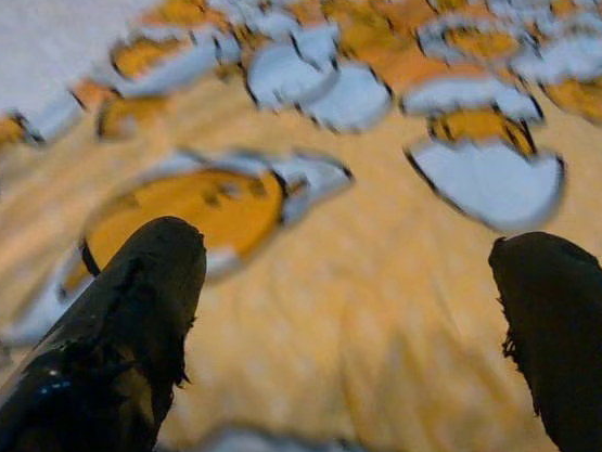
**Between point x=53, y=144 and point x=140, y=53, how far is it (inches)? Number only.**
9

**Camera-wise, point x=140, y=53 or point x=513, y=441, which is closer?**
point x=513, y=441

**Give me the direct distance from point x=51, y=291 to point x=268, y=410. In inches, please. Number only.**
6

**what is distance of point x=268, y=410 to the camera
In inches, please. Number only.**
10

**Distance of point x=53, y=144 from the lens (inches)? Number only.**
14

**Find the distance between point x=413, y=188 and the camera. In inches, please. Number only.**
13

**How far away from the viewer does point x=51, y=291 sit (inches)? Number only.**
11

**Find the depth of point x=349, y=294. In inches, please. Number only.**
10

